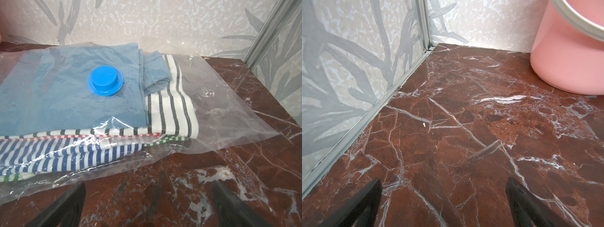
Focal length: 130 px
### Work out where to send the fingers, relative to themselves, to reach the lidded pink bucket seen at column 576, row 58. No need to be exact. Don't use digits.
eight inches right; three inches up; six inches forward

